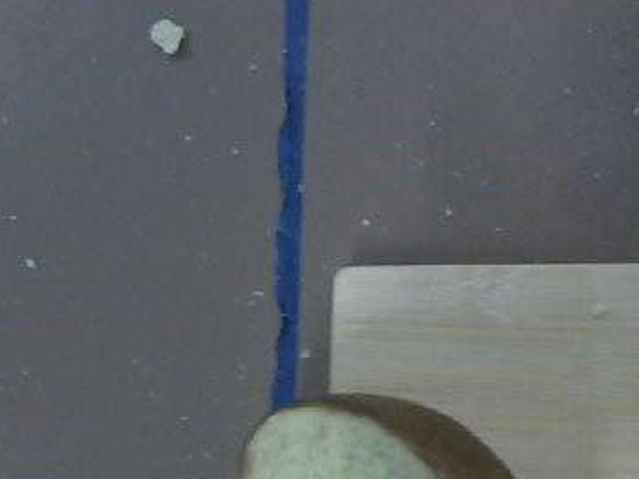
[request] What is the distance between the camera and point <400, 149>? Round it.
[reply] ~0.27 m
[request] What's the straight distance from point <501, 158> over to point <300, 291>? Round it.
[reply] ~0.08 m
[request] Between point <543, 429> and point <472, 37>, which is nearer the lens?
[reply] point <543, 429>
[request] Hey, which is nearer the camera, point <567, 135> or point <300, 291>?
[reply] point <567, 135>
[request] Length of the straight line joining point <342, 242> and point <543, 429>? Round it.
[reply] ~0.09 m
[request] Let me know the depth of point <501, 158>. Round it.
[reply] ~0.25 m
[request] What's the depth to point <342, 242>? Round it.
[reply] ~0.27 m
